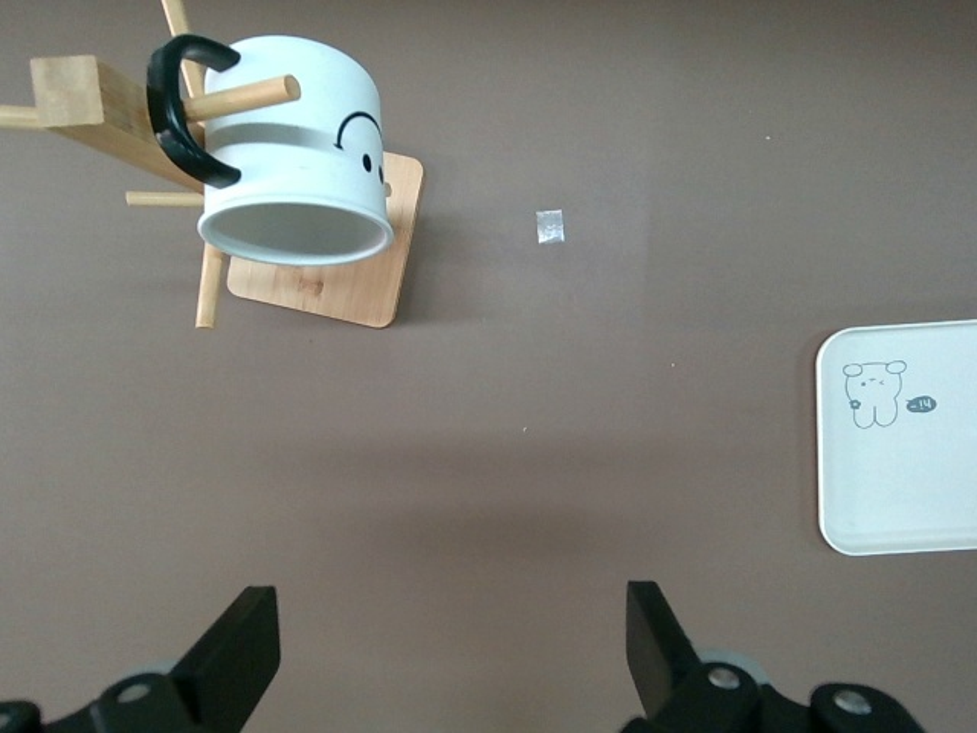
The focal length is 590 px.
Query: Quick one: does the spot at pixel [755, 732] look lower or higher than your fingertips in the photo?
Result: The spot at pixel [755, 732] is lower in the photo.
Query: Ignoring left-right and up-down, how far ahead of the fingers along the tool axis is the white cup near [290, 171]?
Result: About 11.5 cm along the axis.
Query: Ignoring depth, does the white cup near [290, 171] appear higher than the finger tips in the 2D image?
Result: Yes.
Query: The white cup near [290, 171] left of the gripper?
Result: yes
